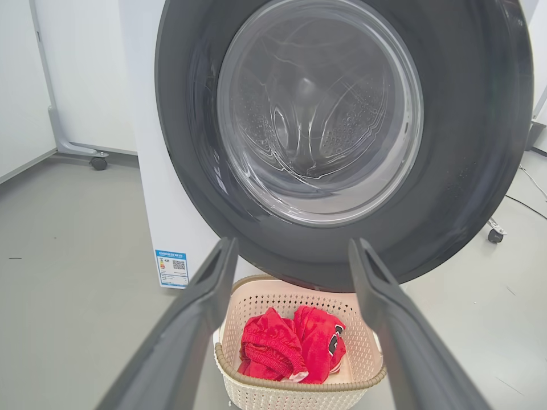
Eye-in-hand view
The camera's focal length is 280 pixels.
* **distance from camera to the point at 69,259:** 71.6 centimetres
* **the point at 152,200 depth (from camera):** 53.4 centimetres
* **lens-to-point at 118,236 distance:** 81.7 centimetres
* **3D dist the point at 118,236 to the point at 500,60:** 89.5 centimetres
